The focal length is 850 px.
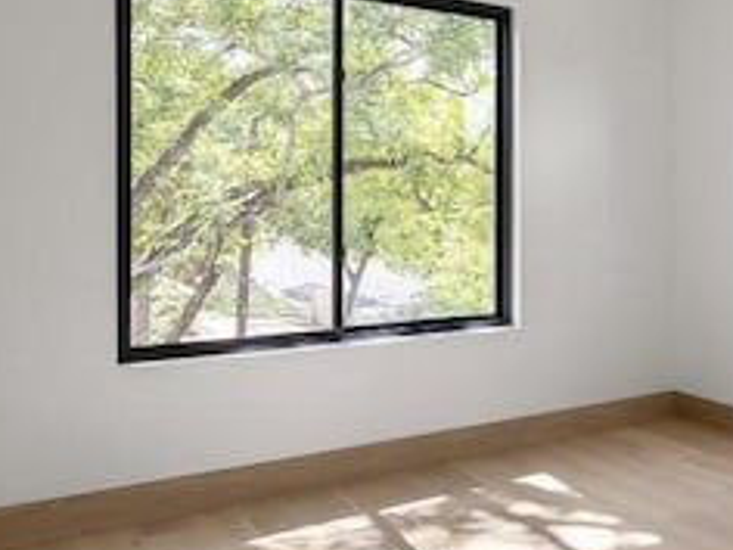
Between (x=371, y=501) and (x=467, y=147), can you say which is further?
(x=467, y=147)

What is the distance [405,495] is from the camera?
367cm

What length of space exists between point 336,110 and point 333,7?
463 millimetres

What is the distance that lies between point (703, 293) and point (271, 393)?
7.66ft

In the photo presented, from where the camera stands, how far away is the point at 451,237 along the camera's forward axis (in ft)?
14.0

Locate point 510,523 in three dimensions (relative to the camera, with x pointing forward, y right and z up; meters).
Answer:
(3.26, 0.57, -0.94)

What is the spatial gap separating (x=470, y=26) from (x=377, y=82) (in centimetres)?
60

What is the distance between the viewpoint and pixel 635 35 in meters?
4.49

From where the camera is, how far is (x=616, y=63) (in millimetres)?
4446

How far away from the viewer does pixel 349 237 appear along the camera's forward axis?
405cm

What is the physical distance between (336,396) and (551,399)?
45.5 inches

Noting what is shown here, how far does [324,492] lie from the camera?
382 cm

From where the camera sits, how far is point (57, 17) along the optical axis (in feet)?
11.3

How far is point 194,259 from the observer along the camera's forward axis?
3.92 metres

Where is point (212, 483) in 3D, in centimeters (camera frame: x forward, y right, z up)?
(372, -54, -81)

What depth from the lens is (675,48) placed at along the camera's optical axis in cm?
458

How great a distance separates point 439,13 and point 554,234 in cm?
126

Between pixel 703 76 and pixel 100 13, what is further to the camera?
pixel 703 76

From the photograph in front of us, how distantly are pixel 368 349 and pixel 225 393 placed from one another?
0.62 m

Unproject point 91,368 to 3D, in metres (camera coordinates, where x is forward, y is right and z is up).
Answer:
(3.57, -0.94, -0.33)
